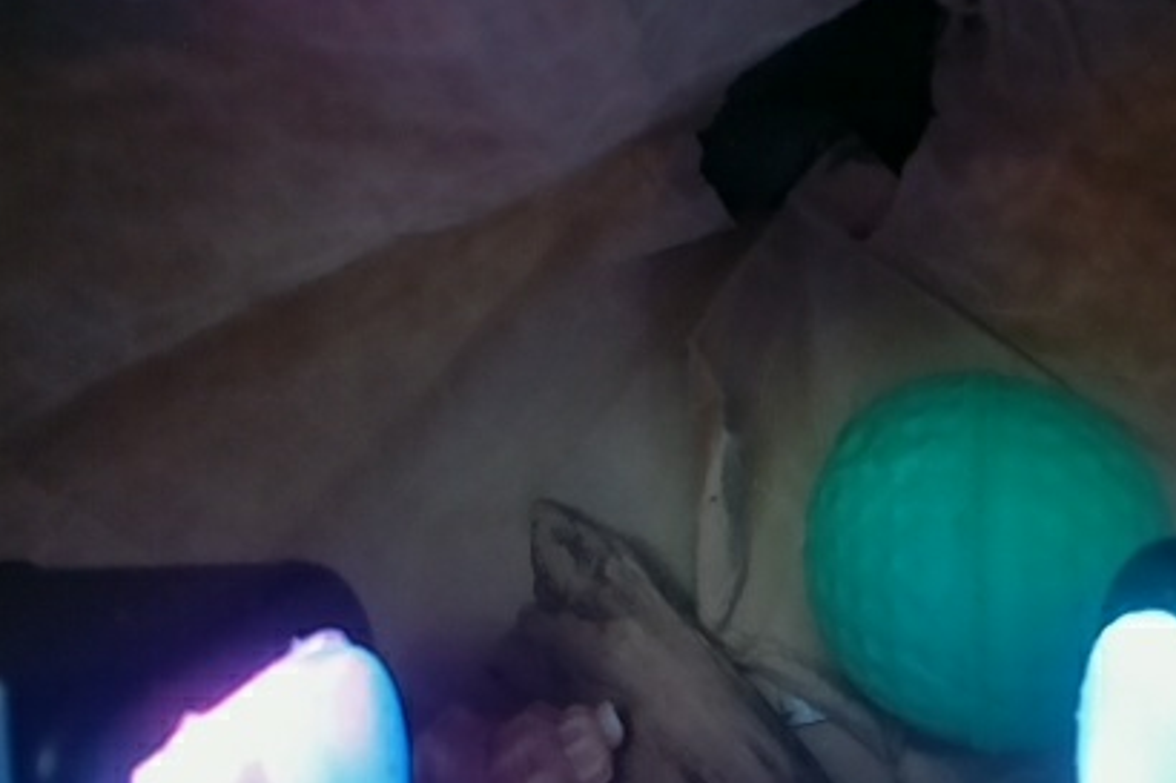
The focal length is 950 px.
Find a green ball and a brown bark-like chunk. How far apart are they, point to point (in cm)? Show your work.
Green ball: pixel (973, 557), depth ≈ 8.7 cm
Brown bark-like chunk: pixel (704, 718), depth ≈ 10.3 cm
Difference across the image ≈ 3.4 cm
Depth difference = 10.3 - 8.7 = 1.6 cm
Distance = √(difference across the image² + depth difference²) = √(3.4² + 1.6²) = 3.8 cm
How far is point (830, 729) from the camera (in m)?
0.11
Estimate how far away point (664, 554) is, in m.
0.12
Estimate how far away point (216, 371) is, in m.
0.10
